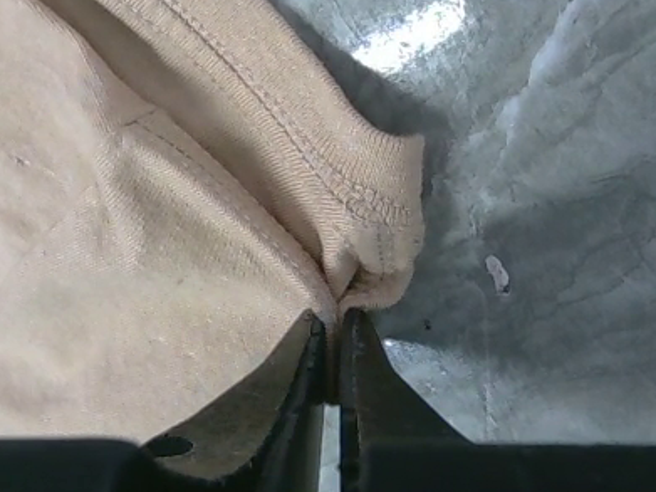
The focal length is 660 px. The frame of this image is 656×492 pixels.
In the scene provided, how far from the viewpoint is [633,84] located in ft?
0.355

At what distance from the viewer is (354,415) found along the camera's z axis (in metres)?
0.089

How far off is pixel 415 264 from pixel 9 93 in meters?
0.107

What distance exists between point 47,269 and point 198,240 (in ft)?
0.179

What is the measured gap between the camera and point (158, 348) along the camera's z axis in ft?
0.571

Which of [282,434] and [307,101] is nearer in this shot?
[282,434]

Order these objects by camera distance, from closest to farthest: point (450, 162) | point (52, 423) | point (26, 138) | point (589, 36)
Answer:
point (589, 36) < point (450, 162) < point (26, 138) < point (52, 423)

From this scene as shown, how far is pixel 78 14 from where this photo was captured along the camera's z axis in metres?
0.151

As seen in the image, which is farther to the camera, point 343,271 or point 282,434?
point 343,271

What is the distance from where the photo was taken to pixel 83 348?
0.188 meters

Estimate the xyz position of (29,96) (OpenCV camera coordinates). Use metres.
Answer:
(-0.071, -0.036, 0.160)

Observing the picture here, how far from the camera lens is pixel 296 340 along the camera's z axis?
122 mm

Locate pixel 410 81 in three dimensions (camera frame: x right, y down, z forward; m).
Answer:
(0.016, -0.032, 0.126)

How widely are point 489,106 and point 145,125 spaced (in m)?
0.074

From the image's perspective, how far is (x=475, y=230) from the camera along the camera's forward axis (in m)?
0.131

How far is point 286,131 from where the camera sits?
0.447 ft

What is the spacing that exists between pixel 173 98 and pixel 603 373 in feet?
0.356

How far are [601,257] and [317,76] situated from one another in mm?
65

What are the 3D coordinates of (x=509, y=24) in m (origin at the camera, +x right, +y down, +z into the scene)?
(0.032, -0.039, 0.114)

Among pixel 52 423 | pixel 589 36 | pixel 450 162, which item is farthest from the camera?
pixel 52 423

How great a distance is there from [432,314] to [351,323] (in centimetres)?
2.1

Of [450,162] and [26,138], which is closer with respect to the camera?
[450,162]

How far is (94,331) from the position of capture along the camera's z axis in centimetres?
18.3
